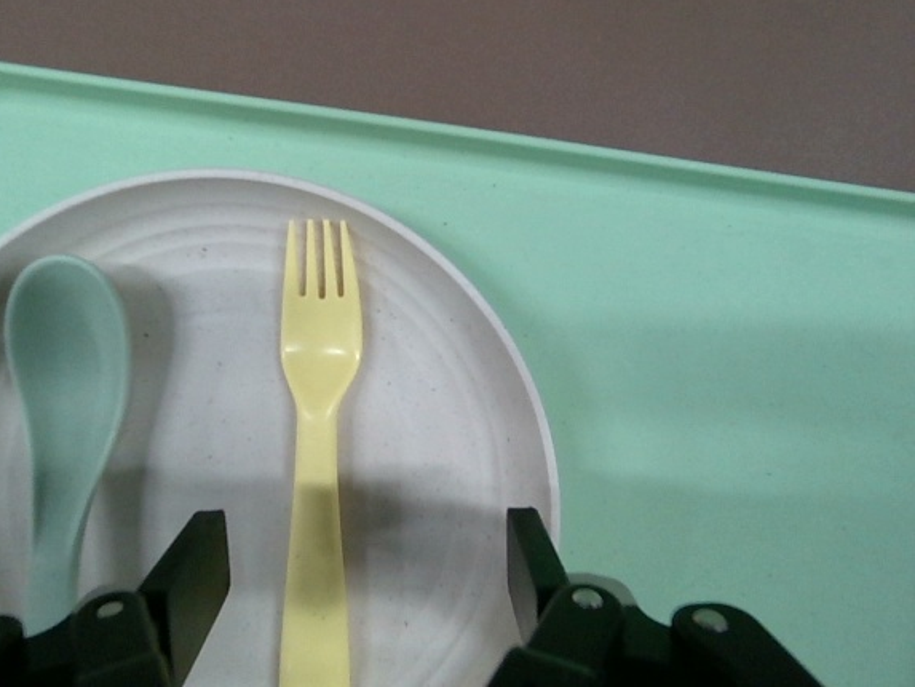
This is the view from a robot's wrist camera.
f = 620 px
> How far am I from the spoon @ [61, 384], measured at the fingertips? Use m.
0.100 m
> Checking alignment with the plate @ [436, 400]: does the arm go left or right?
right
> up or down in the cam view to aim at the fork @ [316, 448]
up
